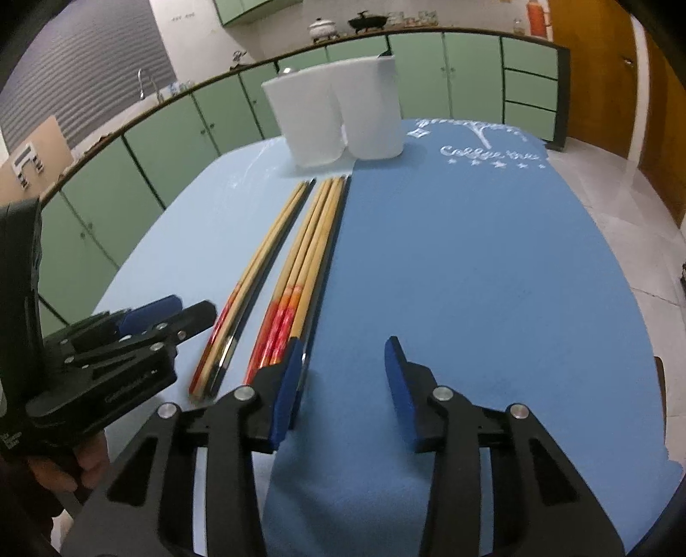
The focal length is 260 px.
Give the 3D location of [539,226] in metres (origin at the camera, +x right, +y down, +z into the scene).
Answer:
(0.161, -0.044, 0.169)

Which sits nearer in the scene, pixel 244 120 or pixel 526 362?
pixel 526 362

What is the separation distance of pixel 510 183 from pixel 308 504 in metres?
0.30

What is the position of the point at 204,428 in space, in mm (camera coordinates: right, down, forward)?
(-41, 44, 61)

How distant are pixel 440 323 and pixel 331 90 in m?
0.25

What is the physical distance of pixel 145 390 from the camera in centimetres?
8.2

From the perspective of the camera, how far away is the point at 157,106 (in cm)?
92.9

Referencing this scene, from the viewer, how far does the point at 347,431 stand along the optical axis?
0.372 ft

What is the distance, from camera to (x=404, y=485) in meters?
0.09

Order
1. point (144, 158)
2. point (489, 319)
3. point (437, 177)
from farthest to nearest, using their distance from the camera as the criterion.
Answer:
point (144, 158), point (437, 177), point (489, 319)

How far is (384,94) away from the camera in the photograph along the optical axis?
221 millimetres

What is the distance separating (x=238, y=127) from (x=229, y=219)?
65.50 inches

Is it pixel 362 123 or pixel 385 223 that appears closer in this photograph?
pixel 385 223

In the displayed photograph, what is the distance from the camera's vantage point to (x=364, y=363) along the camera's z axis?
13.6 cm

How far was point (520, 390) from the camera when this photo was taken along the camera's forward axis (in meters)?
0.10

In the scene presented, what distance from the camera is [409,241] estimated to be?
0.19 meters

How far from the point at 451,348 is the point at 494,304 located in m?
0.04

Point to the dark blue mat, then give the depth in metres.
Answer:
[493, 257], 0.160 metres
